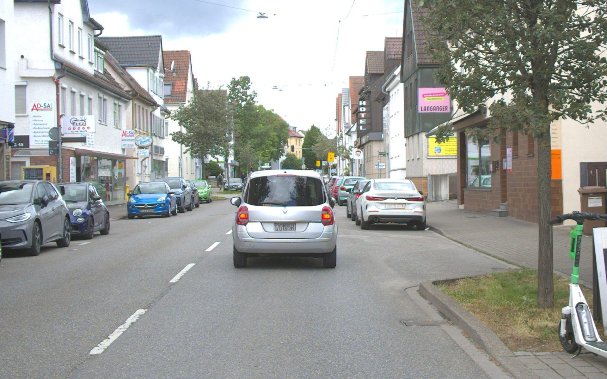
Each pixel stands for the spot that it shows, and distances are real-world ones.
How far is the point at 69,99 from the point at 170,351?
116 ft

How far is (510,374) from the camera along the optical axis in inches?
332

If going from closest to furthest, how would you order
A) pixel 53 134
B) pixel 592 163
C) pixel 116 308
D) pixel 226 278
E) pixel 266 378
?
pixel 266 378 < pixel 116 308 < pixel 226 278 < pixel 592 163 < pixel 53 134

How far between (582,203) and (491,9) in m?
16.2

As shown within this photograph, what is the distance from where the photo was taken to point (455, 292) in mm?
13992

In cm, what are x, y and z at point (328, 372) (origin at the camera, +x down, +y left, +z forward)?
(147, -22, 858)

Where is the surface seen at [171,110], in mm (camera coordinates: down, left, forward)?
(-5308, 9175, 76352)

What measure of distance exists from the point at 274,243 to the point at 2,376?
8149 mm

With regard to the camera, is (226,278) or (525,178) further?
(525,178)

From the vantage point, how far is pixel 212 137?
72.4 m

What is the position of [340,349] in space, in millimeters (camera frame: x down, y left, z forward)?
(1447, -342, 9629)

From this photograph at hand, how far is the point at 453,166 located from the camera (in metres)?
54.6

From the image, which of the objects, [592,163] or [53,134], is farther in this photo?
[53,134]

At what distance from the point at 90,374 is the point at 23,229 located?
1352 centimetres

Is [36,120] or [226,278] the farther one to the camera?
[36,120]

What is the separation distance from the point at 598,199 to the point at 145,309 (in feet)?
46.1

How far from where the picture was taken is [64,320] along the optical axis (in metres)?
11.7

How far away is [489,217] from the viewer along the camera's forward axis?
113ft

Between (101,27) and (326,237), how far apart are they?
3621 cm

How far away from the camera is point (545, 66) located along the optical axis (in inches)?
464

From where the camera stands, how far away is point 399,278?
16.3m

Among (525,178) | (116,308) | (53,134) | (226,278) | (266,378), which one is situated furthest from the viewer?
(53,134)

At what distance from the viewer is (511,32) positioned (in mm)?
10743
